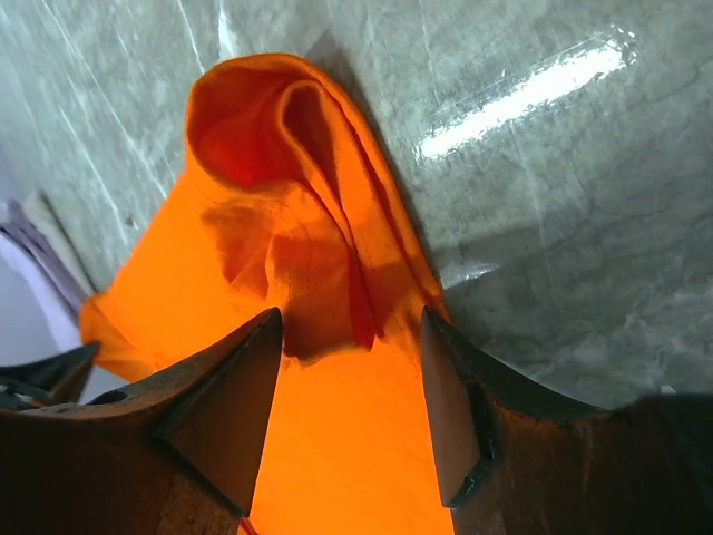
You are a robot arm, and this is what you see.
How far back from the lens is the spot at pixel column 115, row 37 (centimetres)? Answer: 23.8 cm
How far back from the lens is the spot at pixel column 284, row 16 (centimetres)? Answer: 14.2 cm
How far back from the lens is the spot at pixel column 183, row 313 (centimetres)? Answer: 33.5 cm
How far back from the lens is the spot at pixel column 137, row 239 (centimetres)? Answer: 36.2 cm
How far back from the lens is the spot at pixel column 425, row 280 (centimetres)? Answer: 14.1 cm
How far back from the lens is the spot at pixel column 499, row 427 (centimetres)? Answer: 6.1 cm
